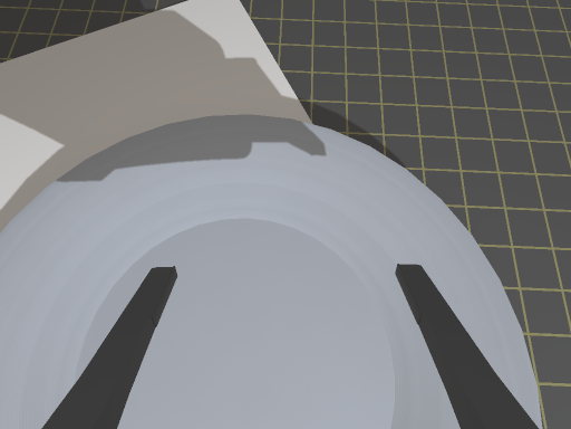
- depth gap the point at (148,21) vs the plate @ (249,283): 56 millimeters.
- sensor-to-point at (510,36) distance: 214 millimeters.
- 3D distance between the point at (510,36) and the plate @ (249,283): 248 millimeters.
- depth to the point at (337,270): 157 millimeters.
- the point at (379,165) z-depth: 159 millimeters.
- camera-nearest of the point at (301,296) and the point at (503,82): The point at (301,296).
- viewer distance to the point at (190,254): 159 millimeters.
